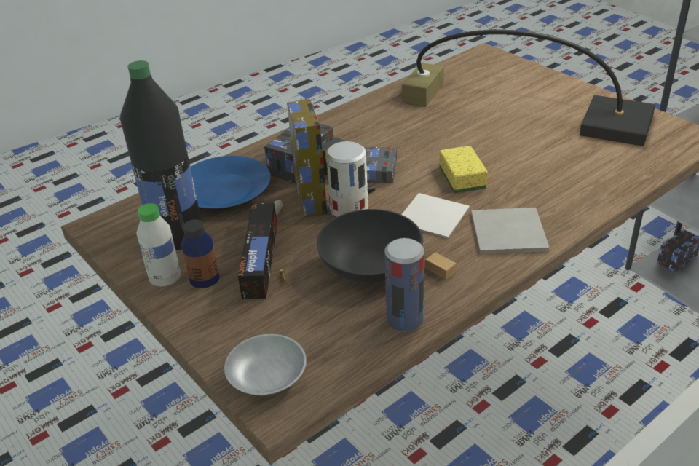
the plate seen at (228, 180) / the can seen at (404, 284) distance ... 0.5 m.
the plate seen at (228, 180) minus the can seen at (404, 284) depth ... 0.4 m.
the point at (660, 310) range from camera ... 2.3 m.
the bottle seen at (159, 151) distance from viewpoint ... 1.2 m.
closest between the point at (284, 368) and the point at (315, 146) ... The point at (284, 368).
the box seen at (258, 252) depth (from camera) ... 1.2 m.
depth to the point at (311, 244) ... 1.3 m.
